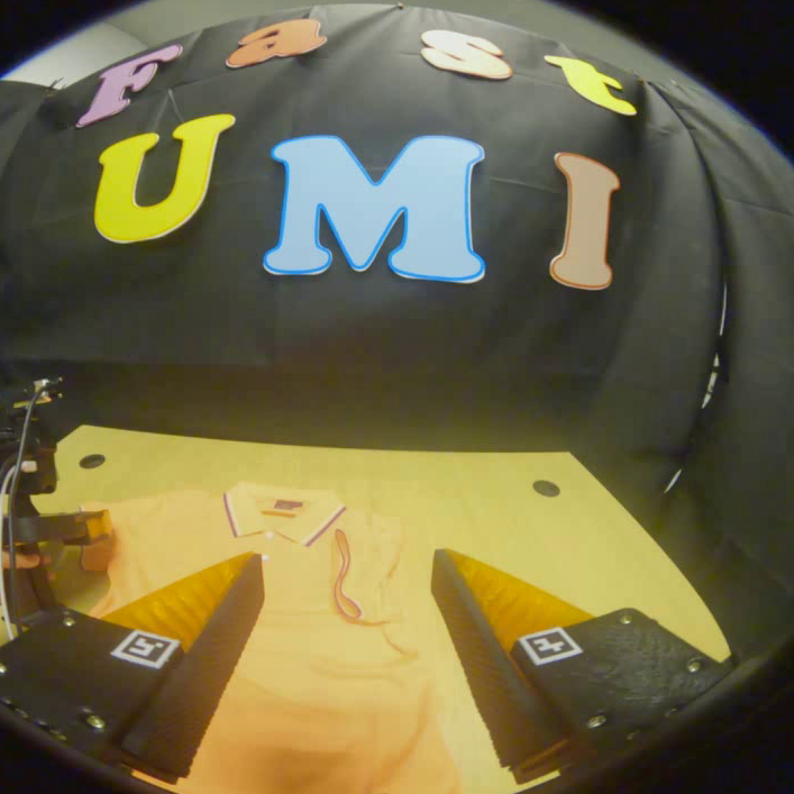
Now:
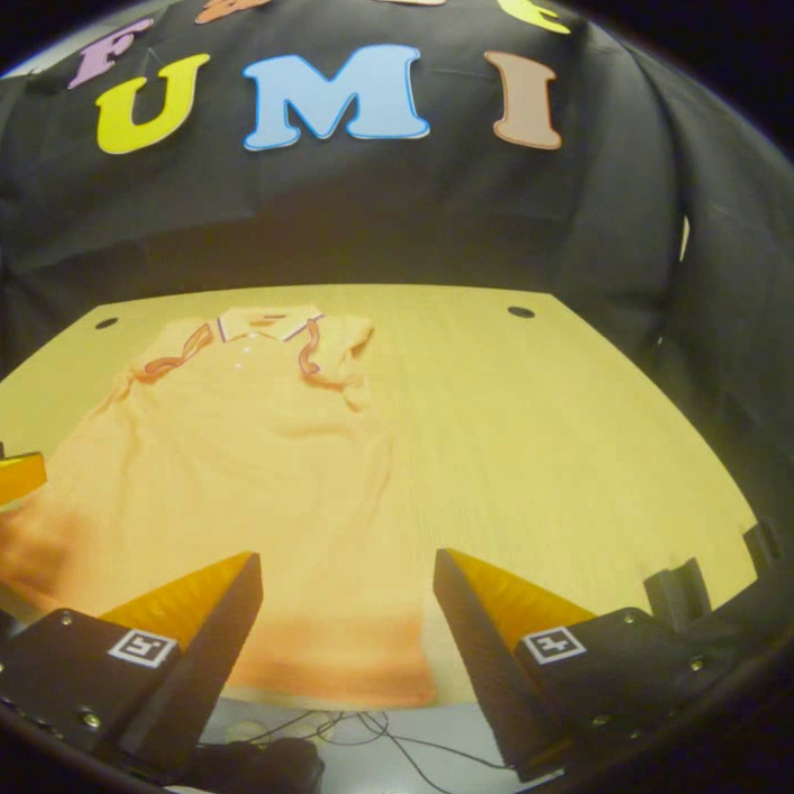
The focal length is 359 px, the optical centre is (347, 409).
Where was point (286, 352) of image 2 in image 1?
[311, 563]
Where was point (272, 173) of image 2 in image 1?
[293, 309]
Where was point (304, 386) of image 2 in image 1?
[341, 621]
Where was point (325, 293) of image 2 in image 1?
[342, 467]
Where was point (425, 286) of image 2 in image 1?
[446, 451]
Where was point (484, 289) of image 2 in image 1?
[506, 454]
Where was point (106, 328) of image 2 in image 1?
[92, 469]
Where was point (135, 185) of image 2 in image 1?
[133, 288]
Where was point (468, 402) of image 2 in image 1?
hidden
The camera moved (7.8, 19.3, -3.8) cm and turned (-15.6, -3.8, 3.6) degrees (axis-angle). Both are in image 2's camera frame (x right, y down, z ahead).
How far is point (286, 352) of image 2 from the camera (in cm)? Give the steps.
Same point in image 1: (311, 563)
Lens distortion: too large to triangulate
Depth by eye ≈ 48.8 cm
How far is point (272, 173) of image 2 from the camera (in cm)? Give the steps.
Same point in image 1: (293, 309)
Lens distortion: too large to triangulate
Depth by eye ≈ 54.1 cm
